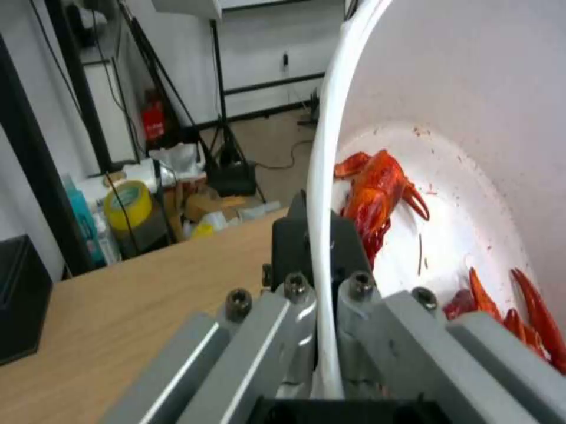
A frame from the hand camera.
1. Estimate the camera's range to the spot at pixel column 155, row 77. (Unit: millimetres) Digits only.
2350
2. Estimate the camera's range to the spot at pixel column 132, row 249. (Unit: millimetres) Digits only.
827
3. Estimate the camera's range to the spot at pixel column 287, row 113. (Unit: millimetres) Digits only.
3047
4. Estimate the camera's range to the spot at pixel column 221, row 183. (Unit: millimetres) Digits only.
2071
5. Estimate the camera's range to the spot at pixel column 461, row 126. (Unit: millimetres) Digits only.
218
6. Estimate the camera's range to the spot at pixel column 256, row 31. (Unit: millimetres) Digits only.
2576
